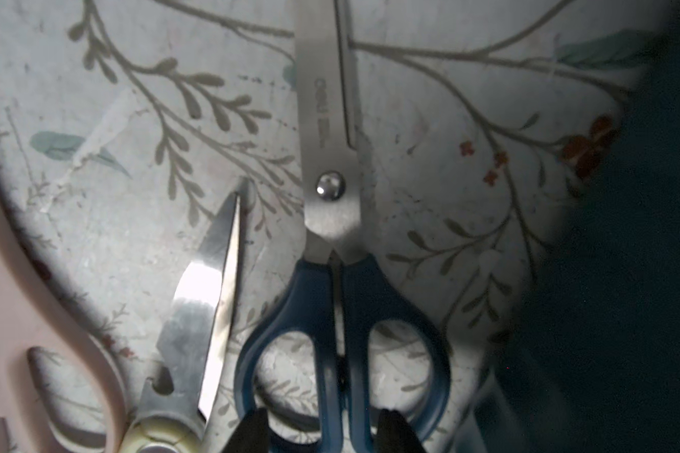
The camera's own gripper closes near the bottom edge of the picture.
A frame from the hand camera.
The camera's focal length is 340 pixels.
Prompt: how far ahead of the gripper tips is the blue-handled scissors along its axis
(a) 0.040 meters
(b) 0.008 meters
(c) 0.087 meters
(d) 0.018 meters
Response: d

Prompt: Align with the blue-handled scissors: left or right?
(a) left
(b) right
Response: b

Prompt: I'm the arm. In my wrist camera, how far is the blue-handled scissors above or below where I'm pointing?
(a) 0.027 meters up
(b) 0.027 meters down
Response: a

